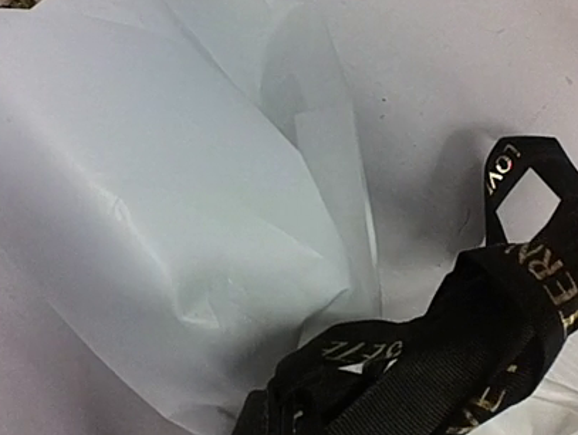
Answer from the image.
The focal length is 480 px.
### So how far away from us is point (51, 249) in this picture?
1. 1.3 cm
2. 5.0 cm
3. 9.6 cm
4. 2.6 cm
3

### Do you think point (26, 138) or point (216, 412) is closer to the camera?
1. point (26, 138)
2. point (216, 412)
1

### Depth-wise, point (232, 137) or point (475, 68): which comes first?
1. point (232, 137)
2. point (475, 68)
1

### How far away does point (475, 41) sit from the point where this was shot?
1. 3.8 cm
2. 7.6 cm
3. 15.2 cm
4. 30.3 cm
4

### Estimate the real-world distance between point (26, 138) and point (475, 41).
1. 30.1 cm
2. 2.8 cm
3. 13.7 cm
4. 6.2 cm
1

### From the camera, how far is point (47, 61)?
1. 5.3 cm
2. 9.3 cm
2

